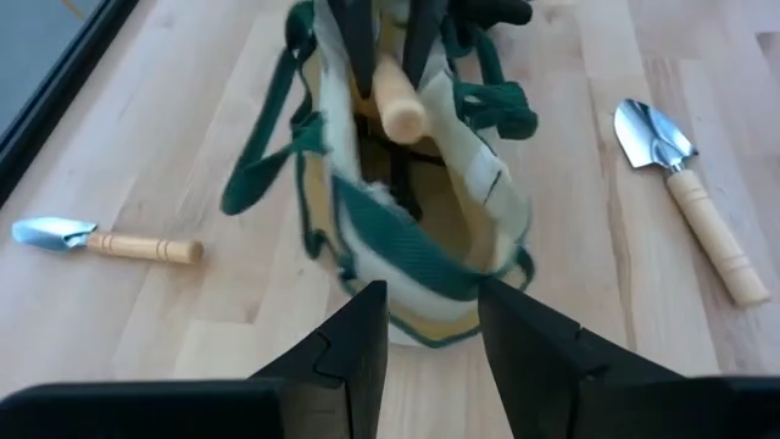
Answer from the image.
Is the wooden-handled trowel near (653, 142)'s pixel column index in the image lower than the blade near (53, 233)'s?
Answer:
No
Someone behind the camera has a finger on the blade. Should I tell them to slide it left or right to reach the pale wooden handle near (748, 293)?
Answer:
Right
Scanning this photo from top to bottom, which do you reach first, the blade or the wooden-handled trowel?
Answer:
The wooden-handled trowel
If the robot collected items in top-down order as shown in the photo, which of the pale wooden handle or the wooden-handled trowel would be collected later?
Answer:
The pale wooden handle
